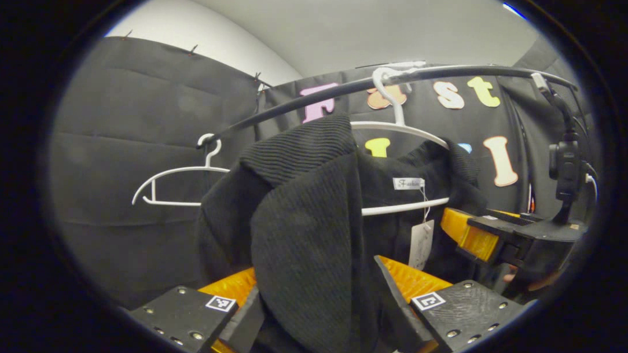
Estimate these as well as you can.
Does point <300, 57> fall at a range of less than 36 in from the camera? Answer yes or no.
no
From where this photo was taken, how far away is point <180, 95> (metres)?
Maybe 0.757 m.
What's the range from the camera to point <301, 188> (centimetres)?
Depth: 12.9 cm.
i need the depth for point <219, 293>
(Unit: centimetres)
8.3 cm.
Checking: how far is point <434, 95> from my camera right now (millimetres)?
Point <434, 95> sits about 787 mm away.
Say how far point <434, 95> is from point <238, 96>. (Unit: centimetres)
About 129.6 cm, straight-line.
